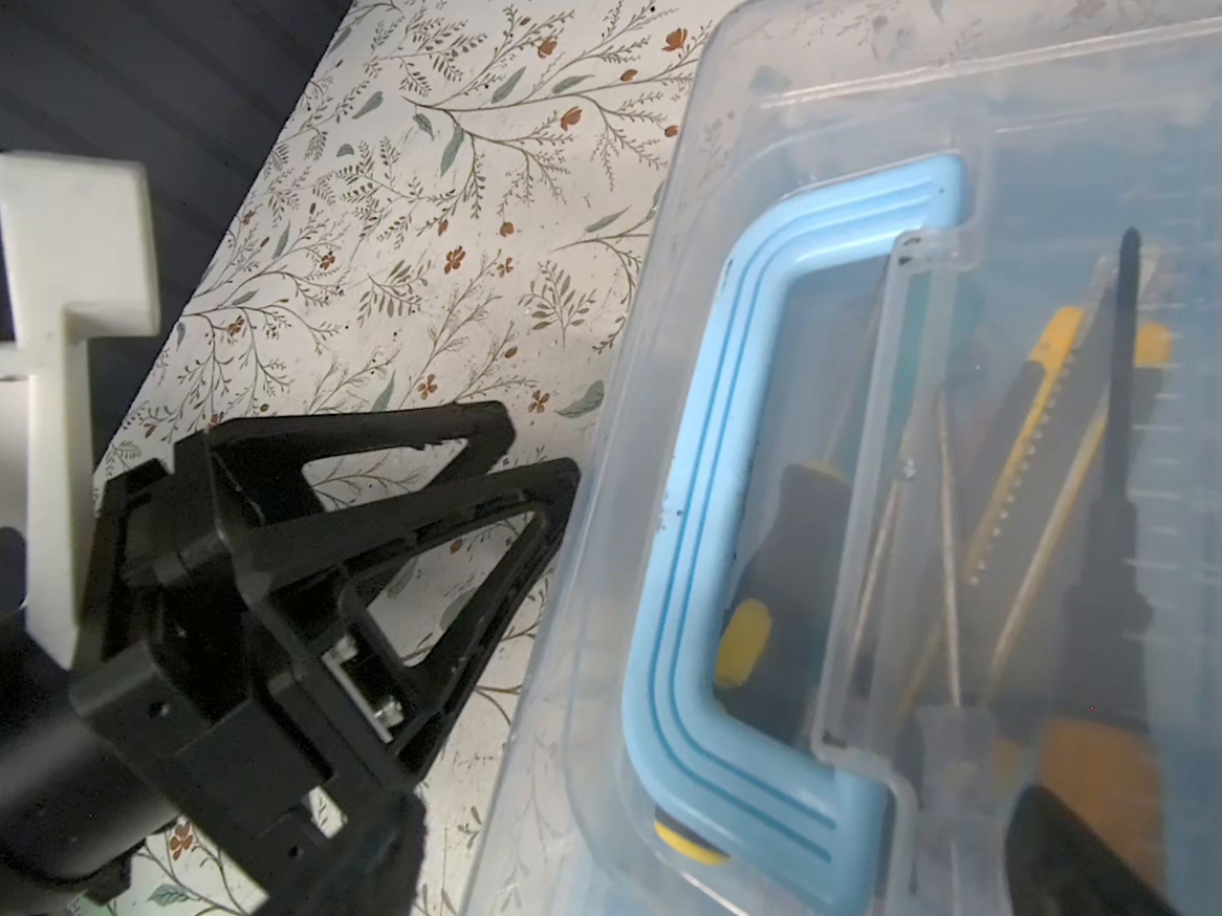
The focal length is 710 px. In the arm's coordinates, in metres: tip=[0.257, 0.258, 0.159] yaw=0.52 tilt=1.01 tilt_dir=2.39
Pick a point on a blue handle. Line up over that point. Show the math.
Blue handle: at (703, 576)
Where the gripper would land: (922, 818)
Gap right in the picture ≈ -0.014 m
Gap up in the picture ≈ 0.042 m
Picture right, in the arm's axes = (cos(yaw), sin(yaw)) = (cos(0.52), sin(0.52)) = (0.868, 0.497)
Picture up, in the arm's axes = (-sin(yaw), cos(yaw)) = (-0.497, 0.868)
Move = gap right × picture right + gap up × picture up = -0.014 × (0.868, 0.497) + 0.042 × (-0.497, 0.868) = (-0.033, 0.029) m
Target = tip + move = (0.257, 0.258) + (-0.033, 0.029) = (0.224, 0.287) m
Length of the move = √((-0.033)² + 0.029²) = 0.044 m
Lined up already (within 0.02 m)? 0.044 ≥ 0.02, so no
